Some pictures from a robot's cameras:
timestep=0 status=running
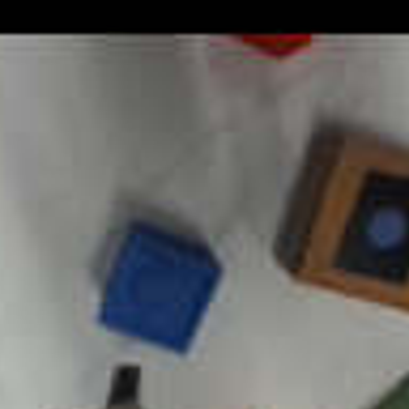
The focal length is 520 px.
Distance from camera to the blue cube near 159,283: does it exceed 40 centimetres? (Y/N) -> N
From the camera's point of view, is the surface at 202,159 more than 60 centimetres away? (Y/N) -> N
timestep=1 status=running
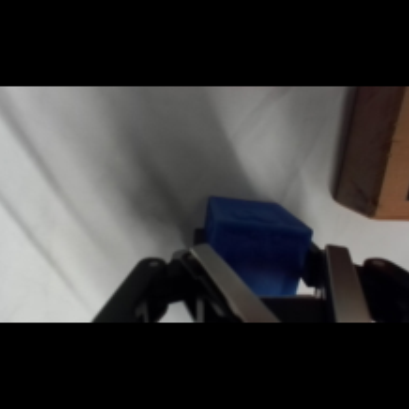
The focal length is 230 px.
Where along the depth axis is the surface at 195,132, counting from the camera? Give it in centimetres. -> Approximately 15.9 centimetres
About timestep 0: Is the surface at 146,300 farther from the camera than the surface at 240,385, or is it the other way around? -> The surface at 240,385
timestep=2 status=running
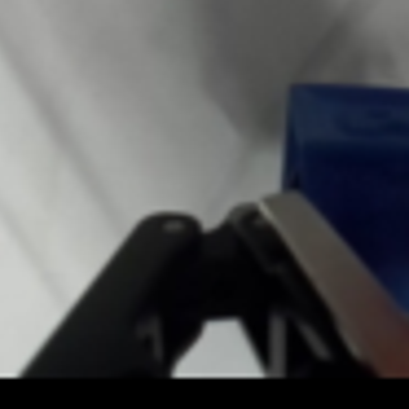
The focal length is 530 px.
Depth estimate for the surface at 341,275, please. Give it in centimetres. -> Approximately 9.0 centimetres
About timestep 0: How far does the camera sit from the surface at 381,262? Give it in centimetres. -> Approximately 31.2 centimetres
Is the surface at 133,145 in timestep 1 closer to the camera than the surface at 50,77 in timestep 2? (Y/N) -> Y
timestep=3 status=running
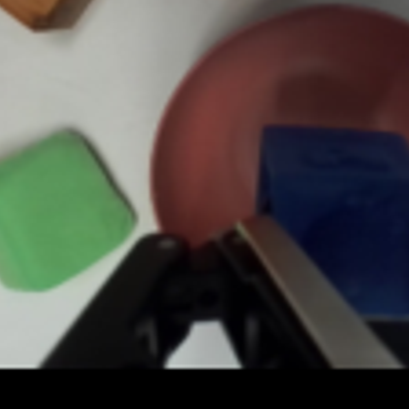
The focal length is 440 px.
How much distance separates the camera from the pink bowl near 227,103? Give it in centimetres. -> Approximately 25.6 centimetres
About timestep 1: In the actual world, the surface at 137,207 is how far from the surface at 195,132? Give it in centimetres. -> Approximately 7.0 centimetres
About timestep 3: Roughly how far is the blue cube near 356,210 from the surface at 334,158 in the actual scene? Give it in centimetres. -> Approximately 1.9 centimetres
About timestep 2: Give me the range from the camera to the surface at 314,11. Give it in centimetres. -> Approximately 20.9 centimetres
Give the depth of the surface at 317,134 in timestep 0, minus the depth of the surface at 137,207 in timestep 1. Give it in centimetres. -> 16.8 centimetres
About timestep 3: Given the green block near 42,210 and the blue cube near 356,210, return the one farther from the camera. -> The green block
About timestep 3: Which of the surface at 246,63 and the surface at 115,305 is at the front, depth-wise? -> The surface at 115,305
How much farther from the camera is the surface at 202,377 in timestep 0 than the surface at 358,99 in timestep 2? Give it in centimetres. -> 20.0 centimetres
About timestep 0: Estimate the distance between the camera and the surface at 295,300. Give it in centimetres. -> Approximately 34.7 centimetres
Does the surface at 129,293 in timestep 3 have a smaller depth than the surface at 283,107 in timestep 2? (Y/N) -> Y
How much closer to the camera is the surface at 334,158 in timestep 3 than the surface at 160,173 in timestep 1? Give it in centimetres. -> 3.3 centimetres
